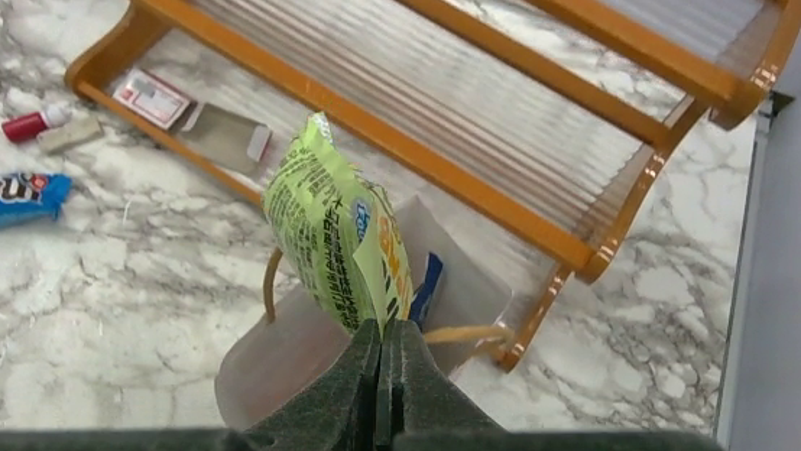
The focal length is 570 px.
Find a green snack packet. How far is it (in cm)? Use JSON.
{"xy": [331, 217], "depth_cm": 13.7}
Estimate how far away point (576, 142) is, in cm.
61.1
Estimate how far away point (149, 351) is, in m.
0.473
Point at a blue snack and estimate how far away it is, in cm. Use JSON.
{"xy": [7, 200], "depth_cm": 46.8}
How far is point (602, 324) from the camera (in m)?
0.530
